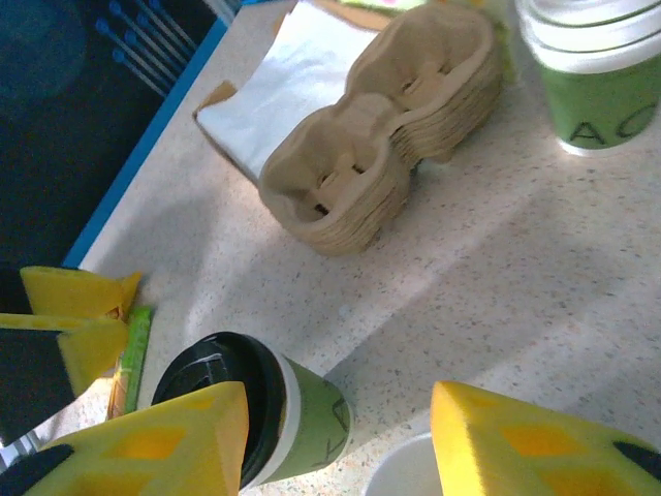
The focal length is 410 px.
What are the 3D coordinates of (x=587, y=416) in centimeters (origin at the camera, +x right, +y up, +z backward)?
(15.1, -9.8, -23.7)

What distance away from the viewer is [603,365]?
0.800 feet

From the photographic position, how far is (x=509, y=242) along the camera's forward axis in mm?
304

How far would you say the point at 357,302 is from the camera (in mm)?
346

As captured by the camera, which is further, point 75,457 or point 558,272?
point 558,272

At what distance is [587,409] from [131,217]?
584mm

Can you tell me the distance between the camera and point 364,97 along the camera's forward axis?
12.62 inches

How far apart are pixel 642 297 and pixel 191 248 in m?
0.436

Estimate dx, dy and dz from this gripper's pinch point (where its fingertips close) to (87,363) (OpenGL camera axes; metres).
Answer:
(-0.122, -0.020, -0.105)

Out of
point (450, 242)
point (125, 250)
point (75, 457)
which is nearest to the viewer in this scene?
point (75, 457)

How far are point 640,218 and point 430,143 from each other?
5.91 inches

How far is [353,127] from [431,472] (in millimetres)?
239

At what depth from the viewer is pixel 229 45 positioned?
66.4cm

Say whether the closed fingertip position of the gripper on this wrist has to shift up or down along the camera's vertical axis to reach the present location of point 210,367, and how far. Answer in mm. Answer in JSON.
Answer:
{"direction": "down", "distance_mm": 26}

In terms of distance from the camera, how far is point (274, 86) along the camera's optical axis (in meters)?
0.482

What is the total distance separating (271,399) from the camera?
20.8 cm

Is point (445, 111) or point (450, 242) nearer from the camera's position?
point (445, 111)

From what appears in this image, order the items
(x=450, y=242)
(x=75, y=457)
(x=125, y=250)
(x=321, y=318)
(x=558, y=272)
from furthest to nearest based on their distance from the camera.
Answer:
1. (x=125, y=250)
2. (x=321, y=318)
3. (x=450, y=242)
4. (x=558, y=272)
5. (x=75, y=457)

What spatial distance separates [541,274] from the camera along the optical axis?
28.3cm

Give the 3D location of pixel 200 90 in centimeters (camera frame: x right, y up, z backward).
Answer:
(-21.1, 26.1, -64.8)

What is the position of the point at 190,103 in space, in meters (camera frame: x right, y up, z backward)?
(-0.227, 0.238, -0.646)

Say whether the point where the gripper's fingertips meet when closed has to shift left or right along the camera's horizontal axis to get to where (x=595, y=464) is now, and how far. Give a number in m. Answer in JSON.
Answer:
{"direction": "right", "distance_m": 0.036}

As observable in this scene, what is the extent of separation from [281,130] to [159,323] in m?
0.257

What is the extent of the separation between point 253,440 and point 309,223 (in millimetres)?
150

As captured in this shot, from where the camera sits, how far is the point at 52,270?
278 mm

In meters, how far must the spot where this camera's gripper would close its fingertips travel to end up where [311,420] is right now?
0.157

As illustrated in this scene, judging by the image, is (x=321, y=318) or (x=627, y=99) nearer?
(x=627, y=99)
